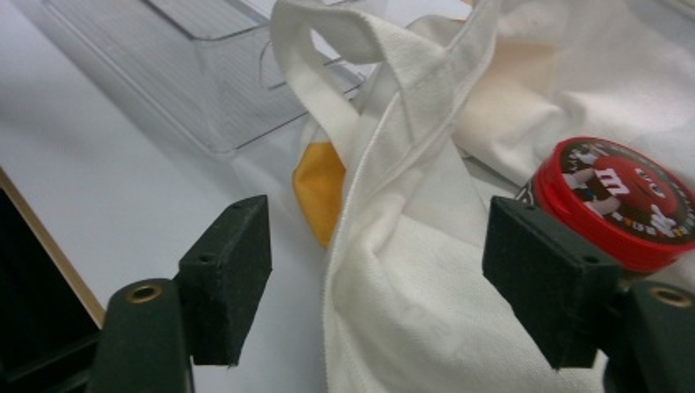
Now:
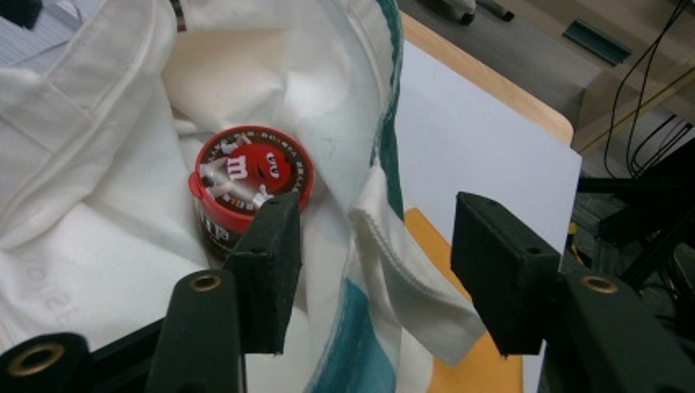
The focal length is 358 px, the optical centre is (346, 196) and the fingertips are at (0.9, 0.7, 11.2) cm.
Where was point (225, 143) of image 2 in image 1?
[579, 153]
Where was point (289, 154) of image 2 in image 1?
[656, 172]
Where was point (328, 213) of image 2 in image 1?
out of view
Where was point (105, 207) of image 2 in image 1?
[422, 220]
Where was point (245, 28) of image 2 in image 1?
[527, 44]
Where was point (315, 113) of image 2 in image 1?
[656, 129]
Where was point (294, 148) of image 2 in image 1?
[656, 166]
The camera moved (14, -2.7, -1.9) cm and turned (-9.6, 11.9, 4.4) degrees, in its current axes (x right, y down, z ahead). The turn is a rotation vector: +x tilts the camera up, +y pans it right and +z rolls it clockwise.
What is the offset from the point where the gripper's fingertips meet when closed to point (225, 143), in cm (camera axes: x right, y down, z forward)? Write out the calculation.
In image 1: (579, 153)
Lens distortion: small
Corrected for the turn = (579, 153) rotated by (9.6, -11.9, -4.4) degrees = (485, 84)
Shift in x = 485 − 225 = 260 px
Pixels from centre = 485 − 346 = 139 px
Depth = (focal length × move right − pixels from centre × move ahead) / shift = (358 × 14 − 139 × (-1.9)) / 260 = (5012 − (-264.1)) / 260 = 5276.1 / 260 = 20.3 cm
Right of the camera = (x − centre x) × depth / focal length = (225 − 346) × 20.3 / 358 = -6.9 cm
Down from the camera = (y − centre y) × depth / focal length = (143 − 196) × 20.3 / 358 = -3.0 cm
From the fingertips = (right, down, depth) − fingertips = (-6.9, -3.0, 20.3) − (0.9, 0.7, 11.2) = (-7.8, -3.7, 9.1) cm
Between the fingers? no
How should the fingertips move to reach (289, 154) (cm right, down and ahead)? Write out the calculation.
In image 1: (656, 172)
Lens distortion: small
Corrected for the turn = (656, 172) rotated by (9.6, -11.9, -4.4) degrees = (546, 99)
Shift in x = 546 − 289 = 257 px
Pixels from centre = 546 − 346 = 200 px
Depth = (focal length × move right − pixels from centre × move ahead) / shift = (358 × 14 − 200 × (-1.9)) / 257 = (5012 − (-380)) / 257 = 5392 / 257 = 21.0 cm
Right of the camera = (x − centre x) × depth / focal length = (289 − 346) × 21.0 / 358 = -3.3 cm
Down from the camera = (y − centre y) × depth / focal length = (154 − 196) × 21.0 / 358 = -2.5 cm
From the fingertips = (right, down, depth) − fingertips = (-3.3, -2.5, 21.0) − (0.9, 0.7, 11.2) = (-4.2, -3.2, 9.8) cm
Between the fingers? no
